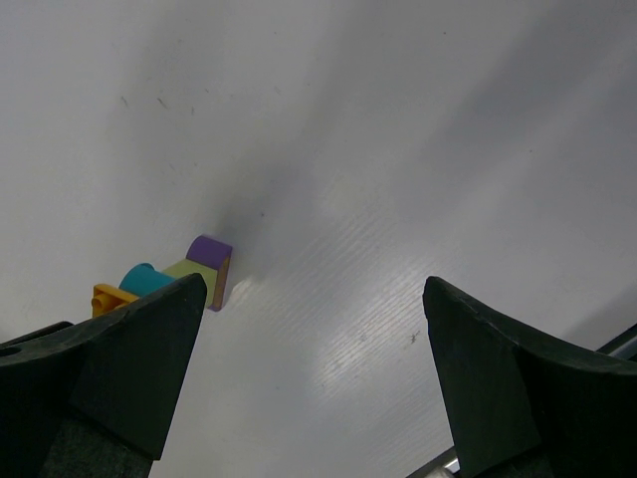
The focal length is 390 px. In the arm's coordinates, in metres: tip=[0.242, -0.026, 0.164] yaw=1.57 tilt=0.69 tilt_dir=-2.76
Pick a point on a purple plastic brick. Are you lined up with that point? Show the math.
Purple plastic brick: at (206, 251)
Going straight down, the gripper lands at: (381, 214)
Offset right in the picture ≈ -0.141 m
Offset up in the picture ≈ -0.035 m
Picture right, in the arm's axes = (cos(yaw), sin(yaw)) = (cos(1.57), sin(1.57)) = (0.001, 1.000)
Picture up, in the arm's axes = (-sin(yaw), cos(yaw)) = (-1.000, 0.001)
Move = offset right × picture right + offset up × picture up = -0.141 × (0.001, 1.000) + (-0.035) × (-1.000, 0.001) = (0.035, -0.141) m
New position = tip + move = (0.242, -0.026) + (0.035, -0.141) = (0.277, -0.167) m
Distance to move = √(0.035² + (-0.141)²) = 0.145 m
Lined up (within 0.02 m)? 0.145 ≥ 0.02, so no
